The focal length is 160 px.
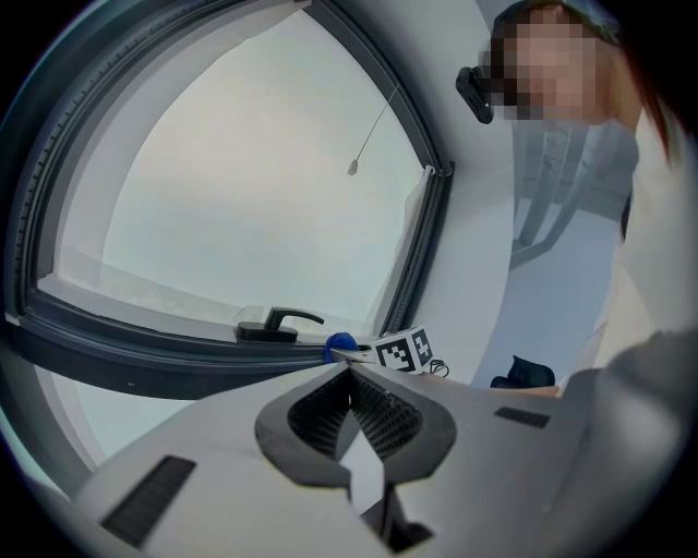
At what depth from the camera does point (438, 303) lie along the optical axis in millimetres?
510

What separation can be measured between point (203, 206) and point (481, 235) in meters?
0.73

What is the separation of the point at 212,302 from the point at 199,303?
0.02m

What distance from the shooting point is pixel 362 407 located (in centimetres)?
8.7

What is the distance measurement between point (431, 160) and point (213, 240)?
2.373 ft

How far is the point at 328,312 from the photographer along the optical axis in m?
0.41

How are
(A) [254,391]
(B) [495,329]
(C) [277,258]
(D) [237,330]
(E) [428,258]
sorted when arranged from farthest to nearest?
(E) [428,258] > (B) [495,329] > (C) [277,258] > (D) [237,330] > (A) [254,391]

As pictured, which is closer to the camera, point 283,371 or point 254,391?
point 254,391

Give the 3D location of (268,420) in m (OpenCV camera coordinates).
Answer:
(-0.030, 0.054, 0.048)

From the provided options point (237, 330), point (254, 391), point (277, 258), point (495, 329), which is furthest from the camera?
point (495, 329)

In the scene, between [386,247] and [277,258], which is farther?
[386,247]

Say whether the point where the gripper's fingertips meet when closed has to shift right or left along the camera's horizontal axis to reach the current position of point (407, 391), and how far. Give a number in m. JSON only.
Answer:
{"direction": "right", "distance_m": 0.020}

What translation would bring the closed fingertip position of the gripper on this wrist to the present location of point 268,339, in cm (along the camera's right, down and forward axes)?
(-14.8, 5.2, 15.5)

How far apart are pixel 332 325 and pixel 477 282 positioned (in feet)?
1.53

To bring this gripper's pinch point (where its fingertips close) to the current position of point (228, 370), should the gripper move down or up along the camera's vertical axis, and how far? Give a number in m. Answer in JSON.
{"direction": "down", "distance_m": 0.072}

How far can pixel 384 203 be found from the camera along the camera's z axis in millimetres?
455

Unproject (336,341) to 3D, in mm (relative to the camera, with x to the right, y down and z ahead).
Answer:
(-25, 129, 331)

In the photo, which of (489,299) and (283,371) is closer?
(283,371)

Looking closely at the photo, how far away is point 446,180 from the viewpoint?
0.58 meters

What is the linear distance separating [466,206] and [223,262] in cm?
76.5

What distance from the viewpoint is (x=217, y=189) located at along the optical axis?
0.19 metres

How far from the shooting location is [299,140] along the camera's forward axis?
245 millimetres

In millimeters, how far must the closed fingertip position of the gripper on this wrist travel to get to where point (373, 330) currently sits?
467

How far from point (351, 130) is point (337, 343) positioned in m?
0.49

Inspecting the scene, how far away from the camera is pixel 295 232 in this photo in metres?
0.30

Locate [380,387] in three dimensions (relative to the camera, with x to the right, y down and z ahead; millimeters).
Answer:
(16, 55, 74)

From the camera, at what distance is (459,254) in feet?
1.66
